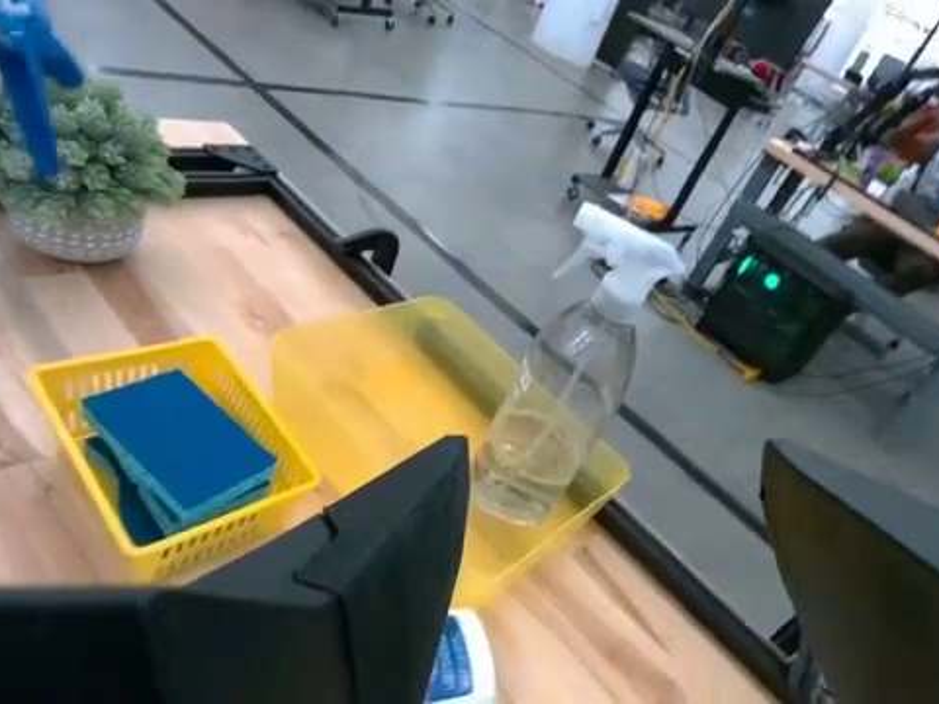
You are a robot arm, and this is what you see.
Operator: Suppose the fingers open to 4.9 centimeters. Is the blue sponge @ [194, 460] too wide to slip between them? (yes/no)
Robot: Yes.
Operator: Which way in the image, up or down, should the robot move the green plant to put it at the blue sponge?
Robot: Down.
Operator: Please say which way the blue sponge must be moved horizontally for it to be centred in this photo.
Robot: Right.
